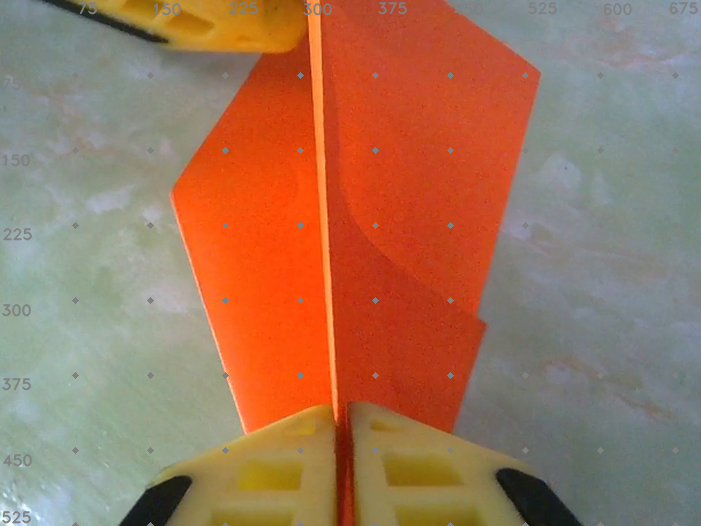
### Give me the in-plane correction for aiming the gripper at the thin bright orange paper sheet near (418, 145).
Right 1.0 inches, then up 1.6 inches

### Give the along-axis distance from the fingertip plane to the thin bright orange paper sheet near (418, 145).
3.1 inches

